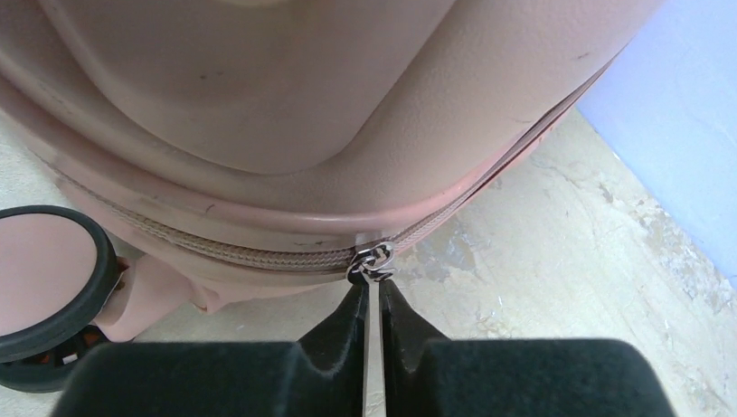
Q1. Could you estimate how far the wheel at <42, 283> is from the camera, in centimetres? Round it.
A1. 14 cm

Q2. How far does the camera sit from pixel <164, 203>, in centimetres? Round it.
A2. 9 cm

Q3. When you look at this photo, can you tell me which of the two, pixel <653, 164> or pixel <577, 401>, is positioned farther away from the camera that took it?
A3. pixel <653, 164>

